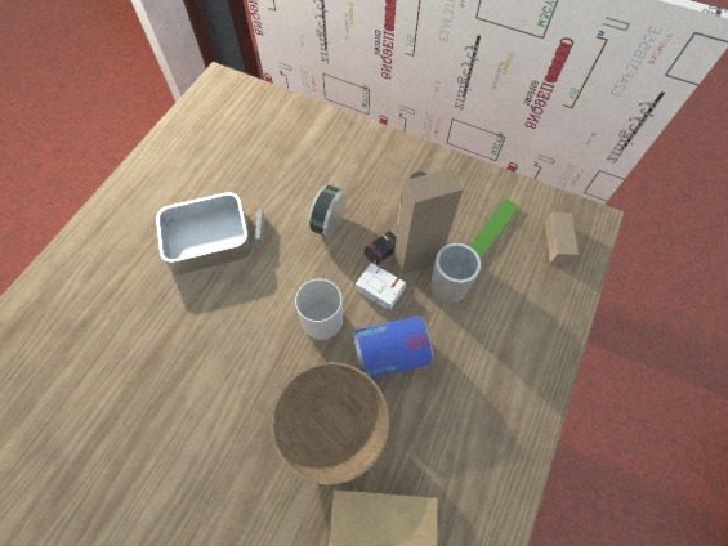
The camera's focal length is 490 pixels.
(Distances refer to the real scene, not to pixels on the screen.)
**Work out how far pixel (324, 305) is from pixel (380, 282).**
10.1 cm

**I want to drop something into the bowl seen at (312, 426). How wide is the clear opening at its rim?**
15.0 cm

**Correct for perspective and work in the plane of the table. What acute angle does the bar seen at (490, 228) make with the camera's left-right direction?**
53 degrees

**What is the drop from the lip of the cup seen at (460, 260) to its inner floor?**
8.1 cm

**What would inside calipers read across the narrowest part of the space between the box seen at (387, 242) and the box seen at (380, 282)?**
0.9 cm

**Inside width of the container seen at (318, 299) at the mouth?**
6.5 cm

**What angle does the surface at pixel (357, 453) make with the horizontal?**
50 degrees

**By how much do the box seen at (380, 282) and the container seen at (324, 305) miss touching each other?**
4.1 cm

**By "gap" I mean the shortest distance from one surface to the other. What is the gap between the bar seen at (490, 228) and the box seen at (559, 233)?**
5.3 cm

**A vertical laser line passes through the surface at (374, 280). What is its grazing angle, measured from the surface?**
90 degrees

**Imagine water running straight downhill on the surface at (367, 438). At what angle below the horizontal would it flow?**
51 degrees

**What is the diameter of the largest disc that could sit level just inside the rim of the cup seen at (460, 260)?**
5.9 cm

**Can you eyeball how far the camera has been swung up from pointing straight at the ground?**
26 degrees

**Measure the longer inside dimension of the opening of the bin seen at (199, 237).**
13.5 cm

